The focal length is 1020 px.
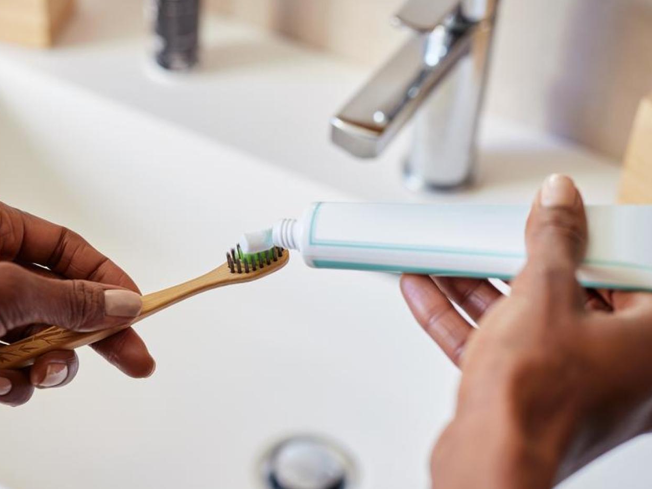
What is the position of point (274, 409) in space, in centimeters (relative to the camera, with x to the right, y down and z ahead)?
(-4, 12, 74)

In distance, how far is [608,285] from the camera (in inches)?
19.2

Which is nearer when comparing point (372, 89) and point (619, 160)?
point (372, 89)

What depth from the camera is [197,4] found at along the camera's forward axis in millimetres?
827

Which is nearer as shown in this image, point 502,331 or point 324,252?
point 502,331

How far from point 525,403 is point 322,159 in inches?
16.1

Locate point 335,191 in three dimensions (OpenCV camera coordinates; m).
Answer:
(0.01, -0.04, 0.77)

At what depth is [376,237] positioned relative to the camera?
1.69 ft

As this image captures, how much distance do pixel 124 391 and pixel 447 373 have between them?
0.23 m

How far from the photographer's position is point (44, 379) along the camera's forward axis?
541mm

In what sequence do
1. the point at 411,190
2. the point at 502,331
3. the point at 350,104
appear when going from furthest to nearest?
1. the point at 411,190
2. the point at 350,104
3. the point at 502,331

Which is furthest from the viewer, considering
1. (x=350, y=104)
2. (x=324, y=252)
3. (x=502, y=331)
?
(x=350, y=104)

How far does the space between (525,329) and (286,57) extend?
52 cm

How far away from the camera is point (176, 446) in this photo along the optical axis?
0.69m

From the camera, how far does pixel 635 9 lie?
0.75m

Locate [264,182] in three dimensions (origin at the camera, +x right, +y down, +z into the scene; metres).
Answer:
(-0.05, -0.05, 0.78)

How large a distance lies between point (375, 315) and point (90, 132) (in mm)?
280

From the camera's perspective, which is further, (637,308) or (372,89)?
(372,89)

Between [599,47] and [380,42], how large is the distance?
0.62 feet

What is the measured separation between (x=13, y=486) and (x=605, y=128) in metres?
0.51

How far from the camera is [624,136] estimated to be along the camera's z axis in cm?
81

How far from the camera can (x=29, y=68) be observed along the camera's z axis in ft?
2.78

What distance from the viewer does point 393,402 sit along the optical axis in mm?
728
